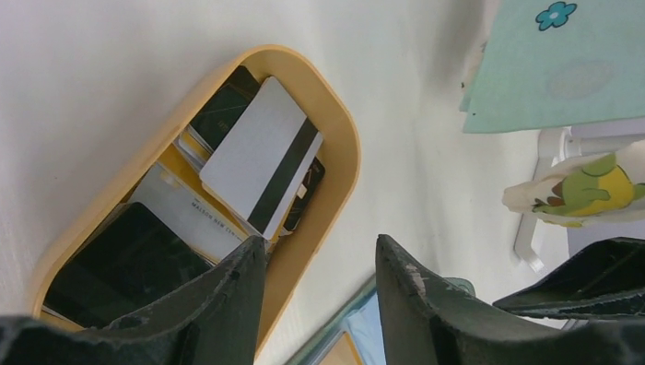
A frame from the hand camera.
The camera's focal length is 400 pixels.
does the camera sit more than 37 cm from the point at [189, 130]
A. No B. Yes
A. No
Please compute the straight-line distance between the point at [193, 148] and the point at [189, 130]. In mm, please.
9 mm
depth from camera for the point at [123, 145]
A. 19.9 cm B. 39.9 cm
A. 19.9 cm
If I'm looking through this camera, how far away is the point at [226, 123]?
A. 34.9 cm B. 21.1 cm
B. 21.1 cm
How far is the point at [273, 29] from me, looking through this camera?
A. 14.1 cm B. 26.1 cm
B. 26.1 cm
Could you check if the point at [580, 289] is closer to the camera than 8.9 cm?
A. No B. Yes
A. No
